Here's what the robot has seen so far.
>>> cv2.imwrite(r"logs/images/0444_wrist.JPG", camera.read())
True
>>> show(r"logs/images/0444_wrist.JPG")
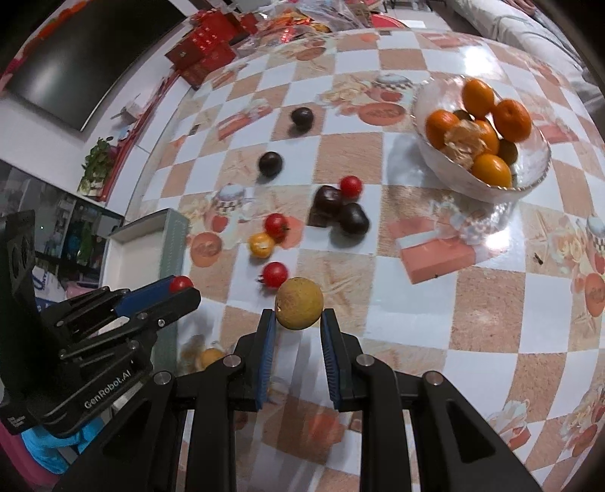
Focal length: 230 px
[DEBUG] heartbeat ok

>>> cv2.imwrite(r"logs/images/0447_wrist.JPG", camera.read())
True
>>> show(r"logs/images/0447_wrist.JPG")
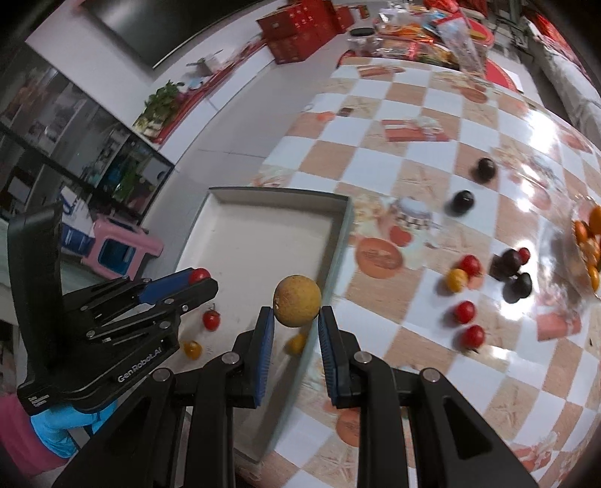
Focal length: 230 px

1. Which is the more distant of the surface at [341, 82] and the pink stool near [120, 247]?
the pink stool near [120, 247]
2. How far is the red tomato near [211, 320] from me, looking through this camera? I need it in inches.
9.7 in
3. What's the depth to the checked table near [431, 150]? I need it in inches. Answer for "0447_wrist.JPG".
9.3 in
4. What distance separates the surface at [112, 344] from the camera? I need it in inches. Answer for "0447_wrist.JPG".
3.5 in
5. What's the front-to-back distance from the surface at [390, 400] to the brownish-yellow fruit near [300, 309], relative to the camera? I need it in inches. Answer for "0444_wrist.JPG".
2.2 in
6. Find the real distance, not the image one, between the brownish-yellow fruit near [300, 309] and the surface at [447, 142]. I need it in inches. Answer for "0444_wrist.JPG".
6.3 in
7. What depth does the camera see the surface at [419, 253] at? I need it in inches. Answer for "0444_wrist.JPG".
6.2 in
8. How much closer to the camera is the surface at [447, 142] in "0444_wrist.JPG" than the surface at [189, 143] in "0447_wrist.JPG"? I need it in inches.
51.4 in
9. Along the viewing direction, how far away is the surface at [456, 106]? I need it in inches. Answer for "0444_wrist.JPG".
5.6 in
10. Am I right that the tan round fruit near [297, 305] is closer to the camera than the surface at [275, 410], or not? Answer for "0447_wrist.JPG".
yes
